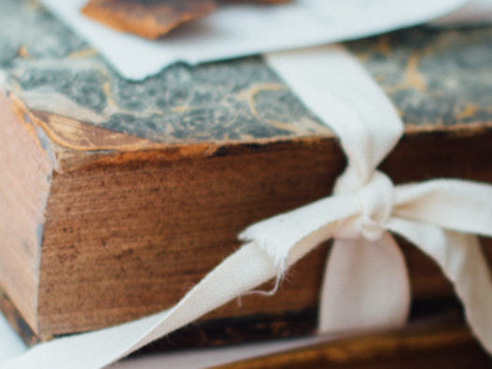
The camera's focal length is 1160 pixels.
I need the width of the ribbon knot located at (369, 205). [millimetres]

Around 13 millimetres

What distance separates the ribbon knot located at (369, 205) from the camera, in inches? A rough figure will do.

Around 10 inches

